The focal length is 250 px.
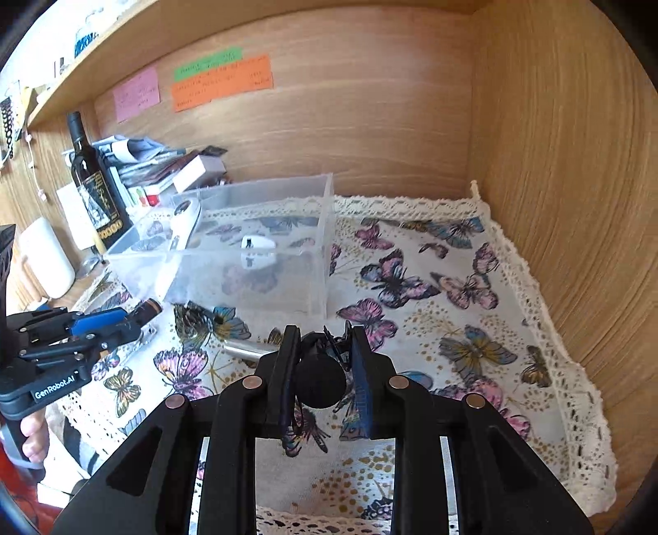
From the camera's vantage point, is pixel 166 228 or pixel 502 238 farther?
pixel 166 228

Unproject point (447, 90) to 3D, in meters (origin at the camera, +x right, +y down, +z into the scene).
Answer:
(0.190, -0.277, 0.277)

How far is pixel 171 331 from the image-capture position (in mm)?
222

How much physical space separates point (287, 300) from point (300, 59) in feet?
1.165

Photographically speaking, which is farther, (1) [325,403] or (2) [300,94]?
(2) [300,94]

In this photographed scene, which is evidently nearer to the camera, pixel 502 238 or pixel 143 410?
pixel 143 410

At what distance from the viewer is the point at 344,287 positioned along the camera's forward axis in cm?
25.0

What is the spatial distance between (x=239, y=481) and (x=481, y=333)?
0.717 ft

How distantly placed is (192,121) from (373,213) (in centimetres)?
37.3

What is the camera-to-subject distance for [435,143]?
1.116 ft

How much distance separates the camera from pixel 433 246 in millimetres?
284

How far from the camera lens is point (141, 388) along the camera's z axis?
17.1 centimetres

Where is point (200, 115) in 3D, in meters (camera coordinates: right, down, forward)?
(-0.223, -0.287, 0.358)

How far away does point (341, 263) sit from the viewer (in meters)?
0.279

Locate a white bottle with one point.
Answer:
[47, 259]

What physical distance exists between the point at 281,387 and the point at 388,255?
0.231 meters

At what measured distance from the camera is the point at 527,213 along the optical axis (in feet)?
0.625

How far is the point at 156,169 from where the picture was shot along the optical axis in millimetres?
333
